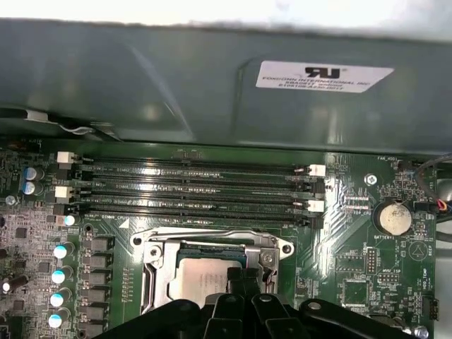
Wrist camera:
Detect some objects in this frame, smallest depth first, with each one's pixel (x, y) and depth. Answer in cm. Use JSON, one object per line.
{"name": "silver screw", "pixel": [314, 306], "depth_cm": 10.8}
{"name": "silver screw", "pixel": [265, 298], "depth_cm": 11.6}
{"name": "cylindrical capacitor", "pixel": [12, 287], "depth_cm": 16.5}
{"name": "cylindrical capacitor", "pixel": [56, 320], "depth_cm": 16.6}
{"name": "cylindrical capacitor", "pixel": [57, 299], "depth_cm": 16.6}
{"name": "cylindrical capacitor", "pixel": [59, 276], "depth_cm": 16.7}
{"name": "cylindrical capacitor", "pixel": [61, 251], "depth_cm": 16.7}
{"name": "cylindrical capacitor", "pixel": [70, 219], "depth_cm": 16.8}
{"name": "cylindrical capacitor", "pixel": [29, 188], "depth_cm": 16.9}
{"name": "cylindrical capacitor", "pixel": [30, 173], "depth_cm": 16.9}
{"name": "silver screw", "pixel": [268, 258], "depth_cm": 17.1}
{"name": "silver screw", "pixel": [155, 251], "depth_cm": 17.2}
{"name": "green computer motherboard", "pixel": [361, 230], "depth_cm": 17.7}
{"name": "silver screw", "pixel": [370, 179], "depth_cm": 17.8}

